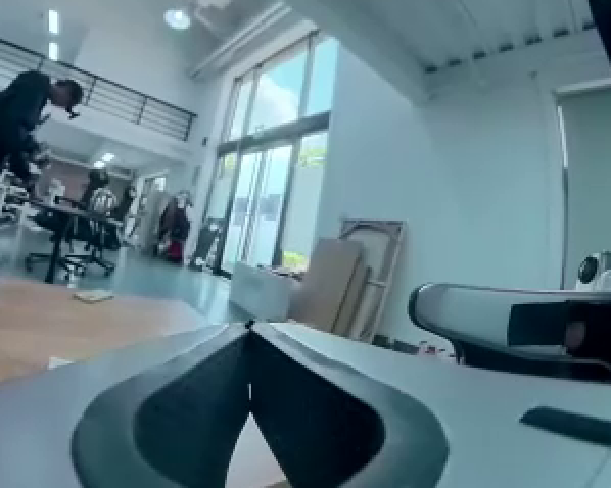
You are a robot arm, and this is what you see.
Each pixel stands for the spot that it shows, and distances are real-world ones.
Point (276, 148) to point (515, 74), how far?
3.39 m.

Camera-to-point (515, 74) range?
2.22 m.

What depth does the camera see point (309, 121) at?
4.15 m.

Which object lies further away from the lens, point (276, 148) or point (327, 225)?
Point (276, 148).

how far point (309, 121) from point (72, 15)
4.64 m.

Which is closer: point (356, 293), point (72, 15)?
Point (356, 293).

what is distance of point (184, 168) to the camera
5.40 m.

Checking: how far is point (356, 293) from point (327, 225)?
0.92 m.

